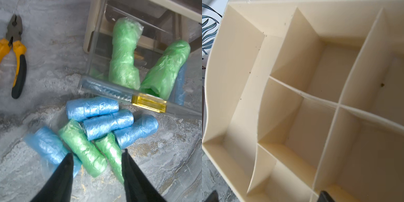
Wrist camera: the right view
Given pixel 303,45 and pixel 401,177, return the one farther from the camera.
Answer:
pixel 303,45
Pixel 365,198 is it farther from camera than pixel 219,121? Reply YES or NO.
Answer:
NO.
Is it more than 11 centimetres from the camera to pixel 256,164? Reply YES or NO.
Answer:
YES.
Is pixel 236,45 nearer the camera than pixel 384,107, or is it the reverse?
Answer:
pixel 384,107
